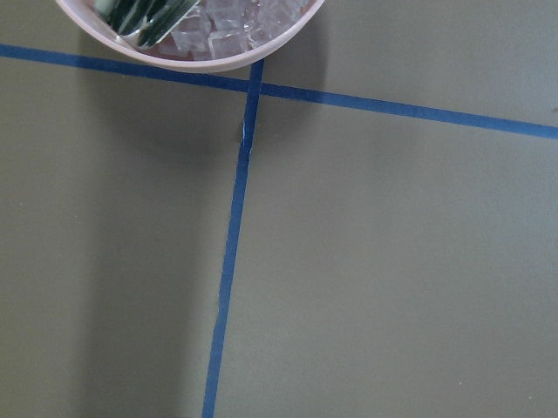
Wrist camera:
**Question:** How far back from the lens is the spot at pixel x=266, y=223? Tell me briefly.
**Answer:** It's about 0.343m away.

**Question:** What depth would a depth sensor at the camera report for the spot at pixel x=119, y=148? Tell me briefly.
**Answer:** It's 0.337m away.

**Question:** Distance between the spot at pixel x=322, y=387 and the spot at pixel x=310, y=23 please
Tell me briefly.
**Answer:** They're about 0.310m apart.

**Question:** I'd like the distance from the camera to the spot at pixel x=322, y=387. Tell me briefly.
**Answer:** The depth is 0.349m.

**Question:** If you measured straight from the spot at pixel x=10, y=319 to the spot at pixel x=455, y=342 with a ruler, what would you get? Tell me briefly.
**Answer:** 0.383m or so.

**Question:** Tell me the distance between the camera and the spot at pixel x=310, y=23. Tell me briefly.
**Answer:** About 0.337m from the camera.

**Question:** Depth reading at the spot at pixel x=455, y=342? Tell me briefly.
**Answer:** The depth is 0.351m.

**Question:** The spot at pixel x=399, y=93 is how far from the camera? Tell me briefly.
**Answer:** Estimated at 0.341m.

